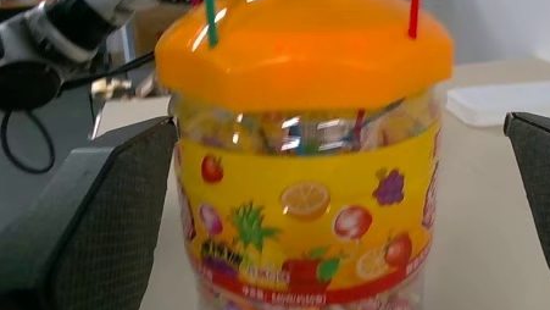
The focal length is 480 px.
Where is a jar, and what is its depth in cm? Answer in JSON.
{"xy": [307, 116], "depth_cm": 18.5}
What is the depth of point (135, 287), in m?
0.077
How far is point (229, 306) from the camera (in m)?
0.224
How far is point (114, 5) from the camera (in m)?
0.411
